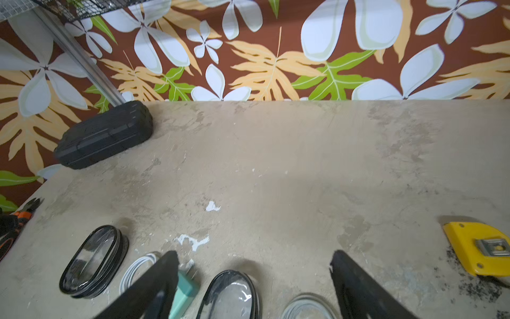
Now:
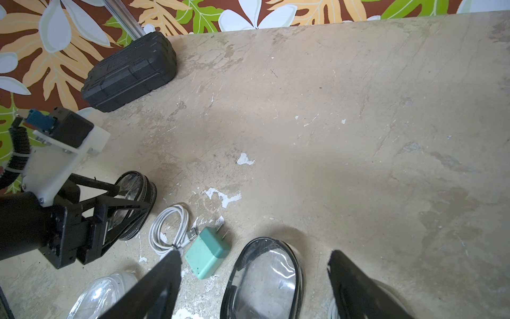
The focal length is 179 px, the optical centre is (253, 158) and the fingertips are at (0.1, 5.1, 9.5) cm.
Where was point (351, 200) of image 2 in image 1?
[293, 232]
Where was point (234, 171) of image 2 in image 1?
[203, 217]
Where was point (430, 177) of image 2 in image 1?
[342, 210]
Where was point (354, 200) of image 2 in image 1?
[295, 232]
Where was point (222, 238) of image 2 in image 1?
[191, 278]
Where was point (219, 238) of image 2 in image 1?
[189, 278]
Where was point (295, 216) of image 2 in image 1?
[253, 250]
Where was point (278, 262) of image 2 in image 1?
[240, 292]
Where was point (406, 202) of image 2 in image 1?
[329, 230]
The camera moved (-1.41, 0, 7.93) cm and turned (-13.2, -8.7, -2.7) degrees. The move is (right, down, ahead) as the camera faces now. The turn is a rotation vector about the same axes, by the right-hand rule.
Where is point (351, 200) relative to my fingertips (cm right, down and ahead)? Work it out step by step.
In image 1: (293, 232)
Lens distortion: small
With the camera's turn undone = (293, 232) rotated by (13.2, 8.7, 2.7) degrees = (317, 192)
Disparity in x = 317 − 351 = -34 px
Pixels from centre = 317 − 253 = 64 px
Depth = (focal length × move right − pixels from centre × move ahead) / disparity = (179 × (-1.41) − 64 × 7.93) / (-34) = (-252.39 − 507.52) / (-34) = -759.91 / (-34) = 22.4 cm
Right of the camera ≈ 12.2 cm
Down from the camera ≈ 4.9 cm
Offset = (right, down, depth) − fingertips = (12.2, 4.9, 22.4) − (0.1, 5.1, 9.5) = (12.1, -0.2, 12.9) cm
If I closed now, would that point be between the fingertips? no
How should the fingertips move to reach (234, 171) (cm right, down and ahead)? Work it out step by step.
In image 1: (203, 217)
Lens distortion: small
With the camera's turn undone = (203, 217) rotated by (13.2, 8.7, 2.7) degrees = (231, 171)
Disparity in x = 231 − 234 = -3 px, too small to triangulate
Depth by eye ≈ 29.5 cm
Right of the camera ≈ -3.1 cm
Down from the camera ≈ 1.9 cm
Offset = (right, down, depth) − fingertips = (-3.1, 1.9, 29.5) − (0.1, 5.1, 9.5) = (-3.2, -3.2, 20.0) cm
If I closed now, would that point be between the fingertips? no
